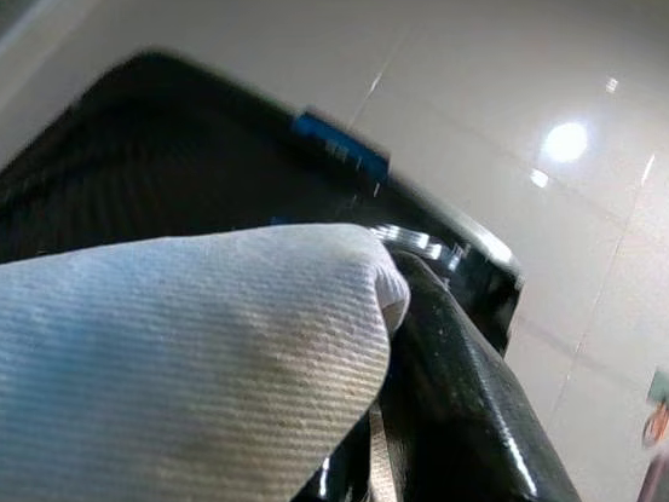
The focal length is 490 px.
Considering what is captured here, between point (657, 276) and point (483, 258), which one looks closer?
point (483, 258)

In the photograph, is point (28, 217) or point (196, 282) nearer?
point (196, 282)

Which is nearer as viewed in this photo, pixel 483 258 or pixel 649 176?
pixel 483 258

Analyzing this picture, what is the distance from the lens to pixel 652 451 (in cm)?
90.6

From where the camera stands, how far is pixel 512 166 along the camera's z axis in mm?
989

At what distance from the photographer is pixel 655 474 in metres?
0.897

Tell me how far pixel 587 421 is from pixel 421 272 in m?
0.980

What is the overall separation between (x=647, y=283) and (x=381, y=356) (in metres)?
1.096

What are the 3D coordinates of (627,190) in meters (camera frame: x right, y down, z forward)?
(0.597, -0.124, 1.017)

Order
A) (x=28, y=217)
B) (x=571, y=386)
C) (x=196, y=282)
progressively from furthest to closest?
(x=571, y=386), (x=28, y=217), (x=196, y=282)

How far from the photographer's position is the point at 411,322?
0.220ft

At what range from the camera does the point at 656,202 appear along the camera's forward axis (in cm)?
102.1

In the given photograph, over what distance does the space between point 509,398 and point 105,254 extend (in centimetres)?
5.6

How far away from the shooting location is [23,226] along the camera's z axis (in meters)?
0.405

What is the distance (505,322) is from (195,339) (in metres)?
0.492

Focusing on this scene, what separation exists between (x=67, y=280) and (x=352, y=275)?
3.6 centimetres

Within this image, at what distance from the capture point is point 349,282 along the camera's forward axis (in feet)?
0.206

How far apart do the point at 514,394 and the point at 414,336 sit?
0.014 m

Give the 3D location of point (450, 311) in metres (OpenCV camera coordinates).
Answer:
(0.016, 0.008, 0.069)

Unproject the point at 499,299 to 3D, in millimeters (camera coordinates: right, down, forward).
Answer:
(167, 49, 509)

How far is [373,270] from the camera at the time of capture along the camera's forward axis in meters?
0.064

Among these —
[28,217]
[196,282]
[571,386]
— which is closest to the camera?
[196,282]

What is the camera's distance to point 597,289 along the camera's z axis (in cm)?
95.8
